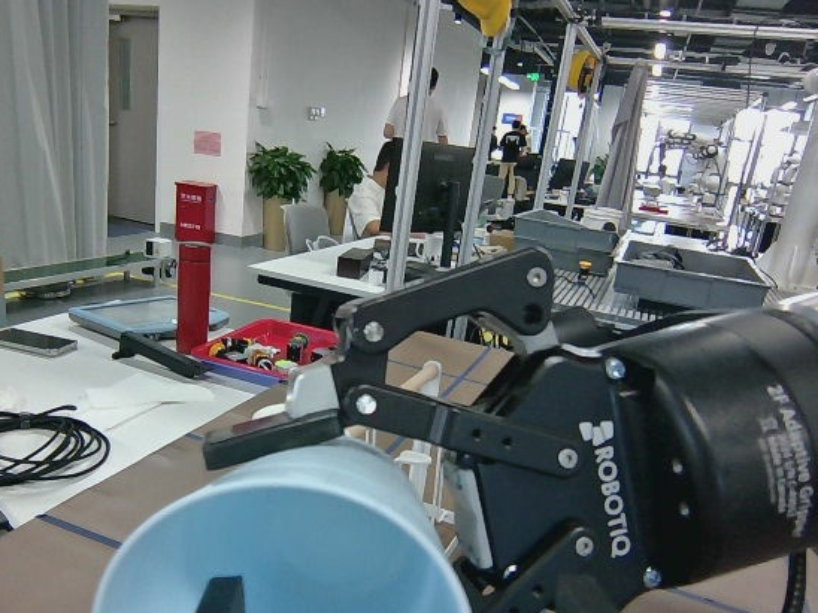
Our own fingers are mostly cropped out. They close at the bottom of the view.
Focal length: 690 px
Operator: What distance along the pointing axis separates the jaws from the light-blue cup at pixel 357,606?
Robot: About 3.7 cm.
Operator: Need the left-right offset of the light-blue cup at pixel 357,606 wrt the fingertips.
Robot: 1.2 cm left.
